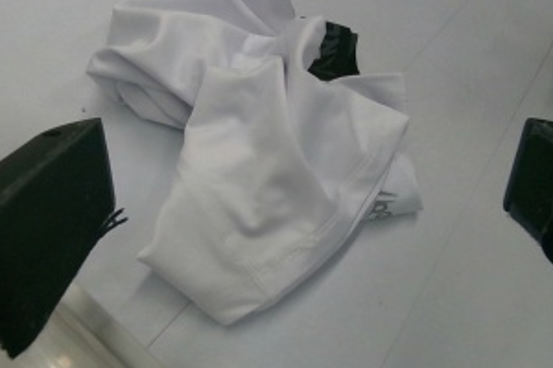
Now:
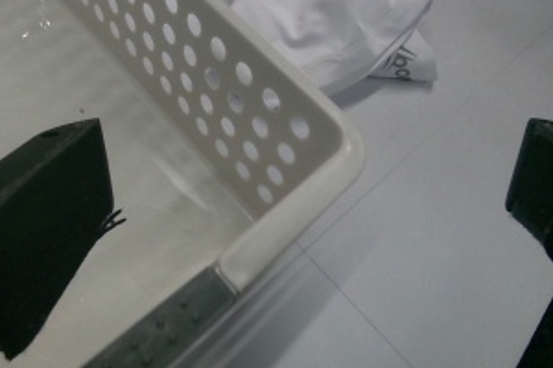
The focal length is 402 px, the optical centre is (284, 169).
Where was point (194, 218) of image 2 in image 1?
out of view
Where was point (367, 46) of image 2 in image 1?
[341, 214]
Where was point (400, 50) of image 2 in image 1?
[380, 196]
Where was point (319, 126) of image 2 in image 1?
out of view
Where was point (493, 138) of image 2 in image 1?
[491, 269]
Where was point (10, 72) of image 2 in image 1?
out of view
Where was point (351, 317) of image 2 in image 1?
out of view
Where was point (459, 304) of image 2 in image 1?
out of view
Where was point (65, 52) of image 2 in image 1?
out of view
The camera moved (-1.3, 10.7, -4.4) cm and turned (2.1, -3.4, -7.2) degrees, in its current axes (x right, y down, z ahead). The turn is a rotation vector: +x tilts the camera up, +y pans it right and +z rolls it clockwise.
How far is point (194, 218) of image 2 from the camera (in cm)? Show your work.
Same point in image 1: out of view, so can't triangulate
Estimated depth ≈ 18.7 cm
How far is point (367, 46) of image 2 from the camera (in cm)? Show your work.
Same point in image 1: (341, 214)
Lens distortion: small
Without the rotation = (341, 214) rotated by (-2.1, 3.4, 7.2) degrees = (359, 238)
Disparity in y = 238 - 46 = 192 px
Pixels from centre = 238 - 169 = 69 px
Depth = (focal length × move down - pixels from centre × move ahead) / disparity = (402 × 10.7 - 69 × (-4.4)) / 192 = (4301.4 - (-303.6)) / 192 = 4605 / 192 = 24.0 cm
